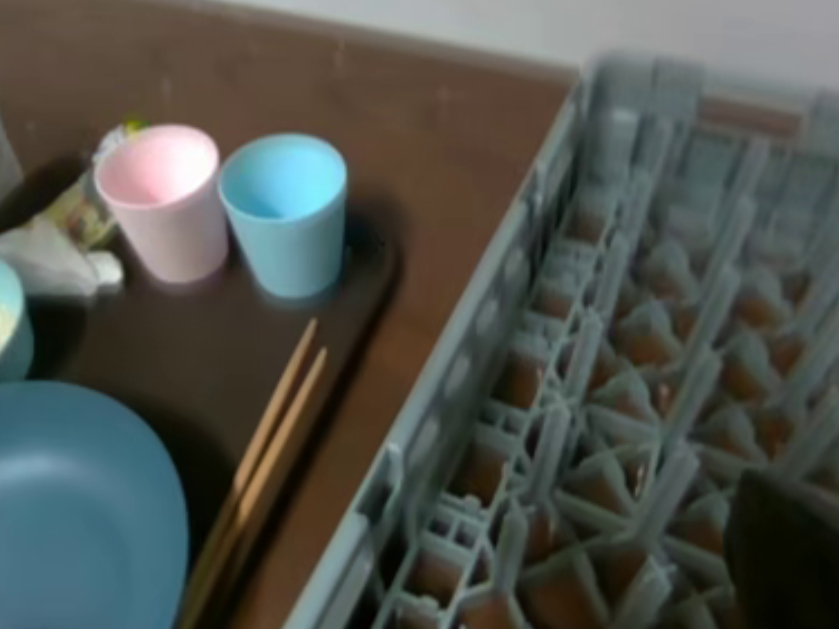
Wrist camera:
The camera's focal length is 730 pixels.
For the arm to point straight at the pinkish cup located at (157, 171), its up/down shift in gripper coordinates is 7 centimetres down.
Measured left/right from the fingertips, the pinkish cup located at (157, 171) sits 13 centimetres left.
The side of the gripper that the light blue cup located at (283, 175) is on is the left.
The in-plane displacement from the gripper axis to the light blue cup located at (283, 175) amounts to 5 centimetres left and 7 centimetres down.
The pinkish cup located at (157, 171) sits 47 centimetres from the camera.
